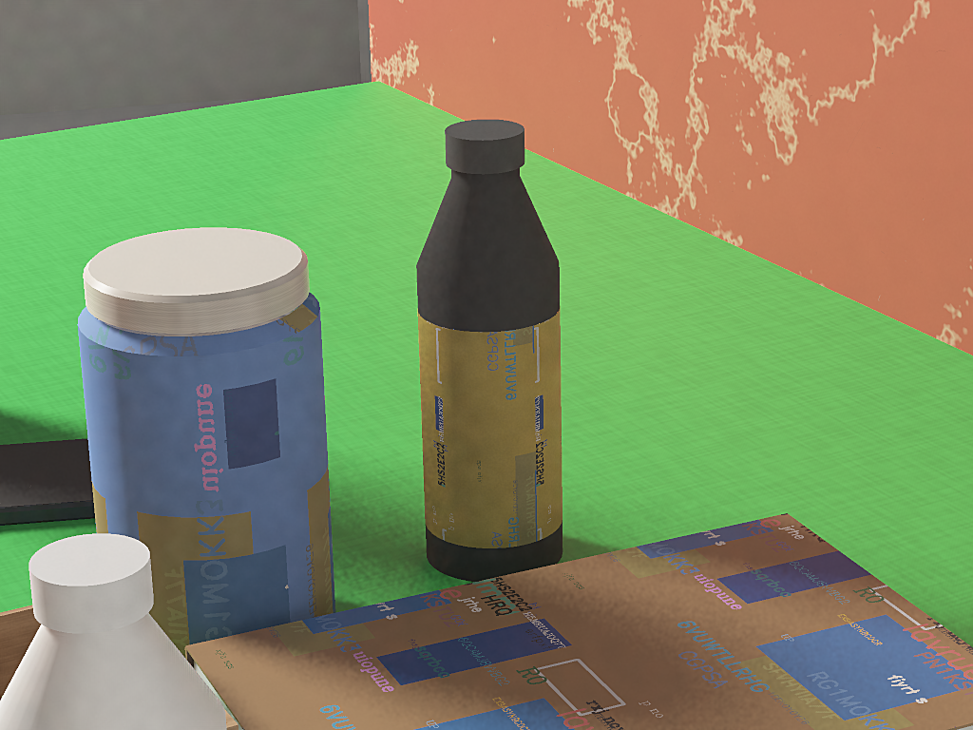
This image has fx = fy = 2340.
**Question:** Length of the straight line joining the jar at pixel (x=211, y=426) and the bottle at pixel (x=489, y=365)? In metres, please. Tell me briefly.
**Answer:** Approximately 0.126 metres.

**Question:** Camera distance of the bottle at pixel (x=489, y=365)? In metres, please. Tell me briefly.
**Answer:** It's 0.887 metres away.

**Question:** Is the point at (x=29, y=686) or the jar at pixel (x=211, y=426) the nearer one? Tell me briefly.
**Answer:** The nearer one is the point at (x=29, y=686).

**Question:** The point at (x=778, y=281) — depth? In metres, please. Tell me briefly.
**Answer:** About 1.245 metres.

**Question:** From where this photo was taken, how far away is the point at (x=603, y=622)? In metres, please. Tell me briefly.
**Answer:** I'd estimate 0.826 metres.

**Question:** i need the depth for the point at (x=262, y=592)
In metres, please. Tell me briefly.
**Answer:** 0.837 metres, roughly.

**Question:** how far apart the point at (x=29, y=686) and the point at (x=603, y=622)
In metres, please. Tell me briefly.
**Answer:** Roughly 0.288 metres in a straight line.

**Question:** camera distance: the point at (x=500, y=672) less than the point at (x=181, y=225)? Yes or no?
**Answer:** yes

